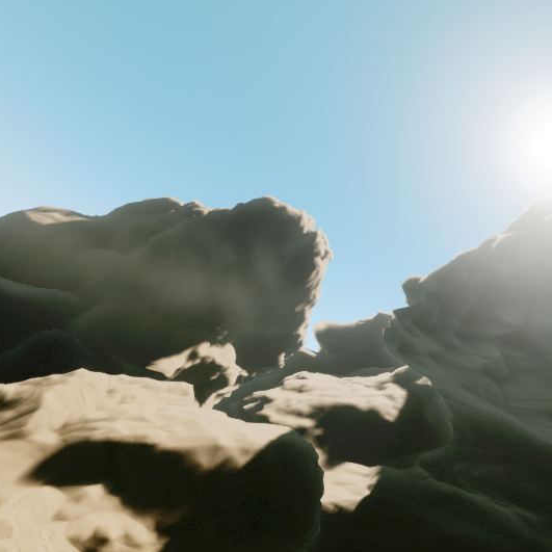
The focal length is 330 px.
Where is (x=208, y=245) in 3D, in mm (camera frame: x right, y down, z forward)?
(-7067, -3147, 35757)

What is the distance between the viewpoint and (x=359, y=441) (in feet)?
90.0

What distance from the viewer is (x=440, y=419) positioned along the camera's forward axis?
27.1m

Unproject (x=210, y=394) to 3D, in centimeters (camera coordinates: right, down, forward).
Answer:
(-667, 1225, 3456)

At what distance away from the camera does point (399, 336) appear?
13.6m

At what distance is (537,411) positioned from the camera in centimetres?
1135

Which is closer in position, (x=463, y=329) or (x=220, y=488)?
(x=220, y=488)

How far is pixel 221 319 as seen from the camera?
32.1 metres

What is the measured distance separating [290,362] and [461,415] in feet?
133

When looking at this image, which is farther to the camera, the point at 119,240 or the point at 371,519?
the point at 119,240

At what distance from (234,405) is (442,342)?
140ft

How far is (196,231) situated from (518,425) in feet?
105

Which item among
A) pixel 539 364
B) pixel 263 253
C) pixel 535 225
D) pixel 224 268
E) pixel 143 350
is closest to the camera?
pixel 535 225

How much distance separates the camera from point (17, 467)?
22.8 feet

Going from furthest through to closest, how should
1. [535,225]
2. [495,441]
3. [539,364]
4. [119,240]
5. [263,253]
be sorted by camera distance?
1. [119,240]
2. [263,253]
3. [495,441]
4. [539,364]
5. [535,225]

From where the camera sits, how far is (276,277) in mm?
39912

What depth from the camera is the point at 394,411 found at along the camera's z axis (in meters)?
28.8

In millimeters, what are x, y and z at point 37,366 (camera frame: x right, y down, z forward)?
(-15183, 5826, 22174)

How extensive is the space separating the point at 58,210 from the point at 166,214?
13.3 metres

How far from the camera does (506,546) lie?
1480 cm

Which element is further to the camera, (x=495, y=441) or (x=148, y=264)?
(x=148, y=264)

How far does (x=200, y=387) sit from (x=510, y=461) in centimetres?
2521

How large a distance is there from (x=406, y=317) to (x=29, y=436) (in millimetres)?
11168
